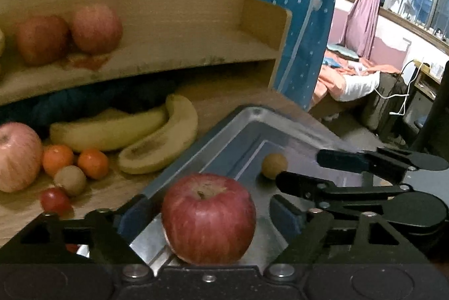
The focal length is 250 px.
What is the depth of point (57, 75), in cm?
22.5
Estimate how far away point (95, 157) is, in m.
0.207
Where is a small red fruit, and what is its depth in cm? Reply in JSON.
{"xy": [55, 200], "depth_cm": 16.9}
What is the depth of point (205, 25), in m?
0.384
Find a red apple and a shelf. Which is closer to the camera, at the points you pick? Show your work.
Red apple: pixel (208, 217), depth ≈ 14.4 cm
Shelf: pixel (173, 56), depth ≈ 29.5 cm
Comparison: 14.4 < 29.5
Closer to the camera: red apple
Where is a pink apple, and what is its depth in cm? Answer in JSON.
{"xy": [12, 156], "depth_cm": 16.1}
